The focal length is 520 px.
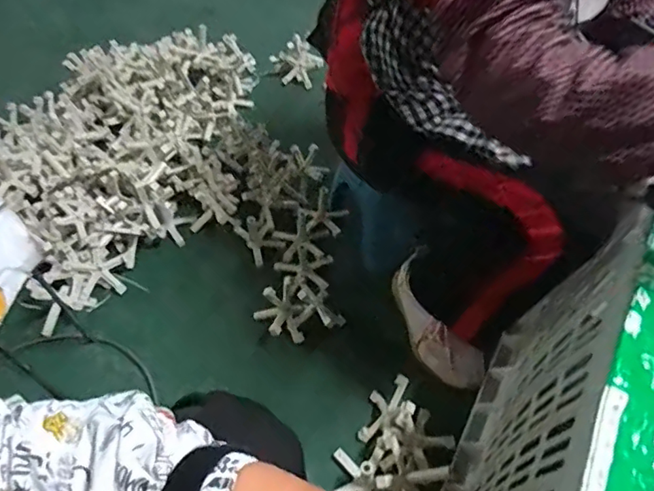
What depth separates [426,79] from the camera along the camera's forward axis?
651 mm

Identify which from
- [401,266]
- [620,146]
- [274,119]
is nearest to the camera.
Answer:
[620,146]

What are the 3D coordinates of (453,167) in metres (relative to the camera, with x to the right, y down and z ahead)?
(0.153, -0.095, 0.630)

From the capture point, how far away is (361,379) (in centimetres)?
83.6

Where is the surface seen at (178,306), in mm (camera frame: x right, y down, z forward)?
(-268, 109, 947)

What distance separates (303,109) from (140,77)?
38.8cm

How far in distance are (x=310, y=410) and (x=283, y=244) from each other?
314 mm

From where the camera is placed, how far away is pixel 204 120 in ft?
3.828

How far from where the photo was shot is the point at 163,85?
47.50 inches

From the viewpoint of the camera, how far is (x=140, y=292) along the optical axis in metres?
0.958

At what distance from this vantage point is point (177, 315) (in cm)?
93.7

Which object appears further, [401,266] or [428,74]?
[401,266]

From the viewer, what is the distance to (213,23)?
1578 millimetres

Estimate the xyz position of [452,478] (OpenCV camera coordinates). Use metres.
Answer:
(0.179, 0.333, 0.742)

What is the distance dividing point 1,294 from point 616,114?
501mm

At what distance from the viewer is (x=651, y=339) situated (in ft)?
1.400

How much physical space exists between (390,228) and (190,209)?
1.350 ft

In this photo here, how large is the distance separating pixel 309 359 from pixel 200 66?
30.55 inches

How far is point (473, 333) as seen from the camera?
2.424 feet

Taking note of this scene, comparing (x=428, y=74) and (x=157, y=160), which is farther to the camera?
(x=157, y=160)

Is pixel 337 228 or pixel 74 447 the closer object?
pixel 74 447

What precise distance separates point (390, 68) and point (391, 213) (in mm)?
304

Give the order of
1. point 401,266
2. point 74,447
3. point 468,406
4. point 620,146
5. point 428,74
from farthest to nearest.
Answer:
point 401,266
point 468,406
point 428,74
point 620,146
point 74,447
